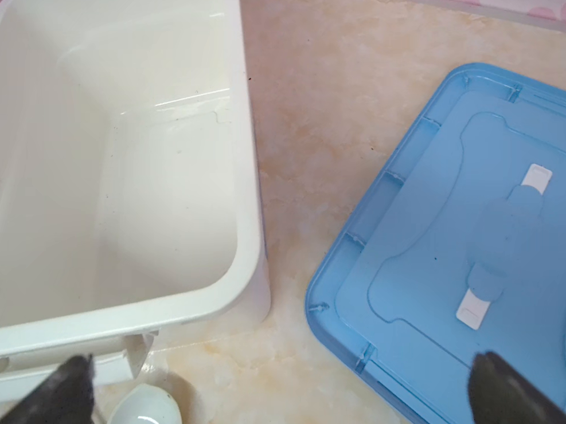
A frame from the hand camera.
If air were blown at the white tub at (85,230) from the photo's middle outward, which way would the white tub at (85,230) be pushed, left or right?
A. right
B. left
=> B.
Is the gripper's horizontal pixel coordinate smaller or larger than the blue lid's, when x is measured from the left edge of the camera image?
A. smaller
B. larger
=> A.
